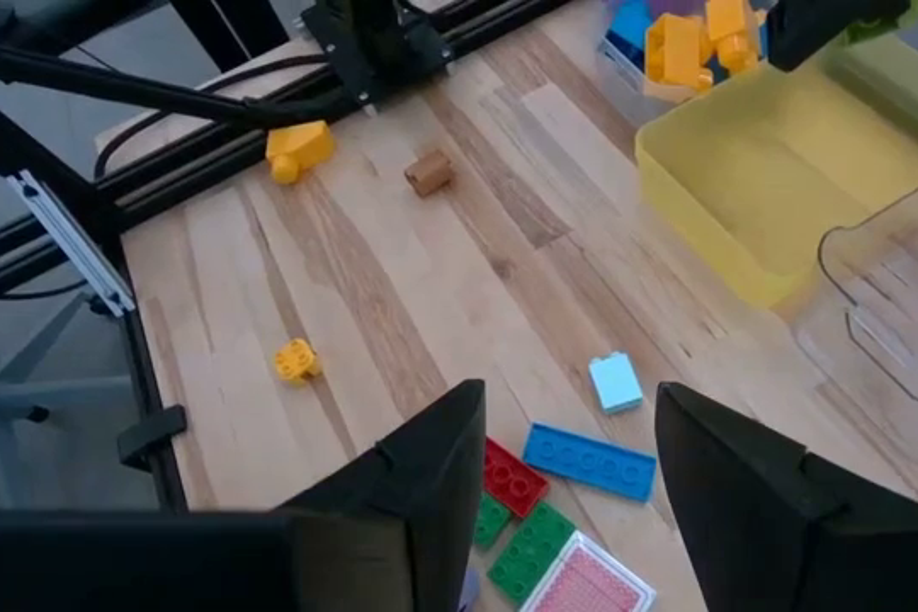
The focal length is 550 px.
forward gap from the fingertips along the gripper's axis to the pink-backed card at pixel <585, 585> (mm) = 182
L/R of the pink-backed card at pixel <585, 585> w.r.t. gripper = right
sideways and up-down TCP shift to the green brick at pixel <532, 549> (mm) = left 3 / down 235
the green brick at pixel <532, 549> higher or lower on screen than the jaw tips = lower
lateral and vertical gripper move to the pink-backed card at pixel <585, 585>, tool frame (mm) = right 32 / down 246
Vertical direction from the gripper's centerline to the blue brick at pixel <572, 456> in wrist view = down
